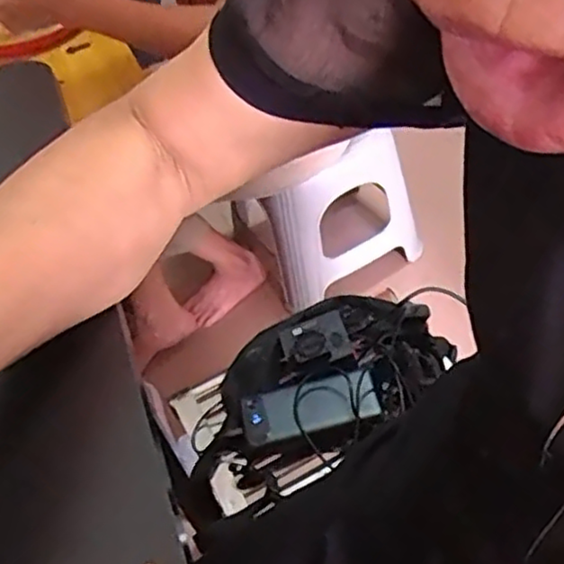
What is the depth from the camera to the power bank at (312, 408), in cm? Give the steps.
Edges: (242, 429), (376, 392)
Real span across the line of sight ≈ 15.8 cm
Span in the image = √((376 − 242)² + (429 − 392)²) = 139 px
Focal length ≈ 690 px
Depth = focal length × real span / span in the image = 690 × 15.8 / 139 = 78.4 cm
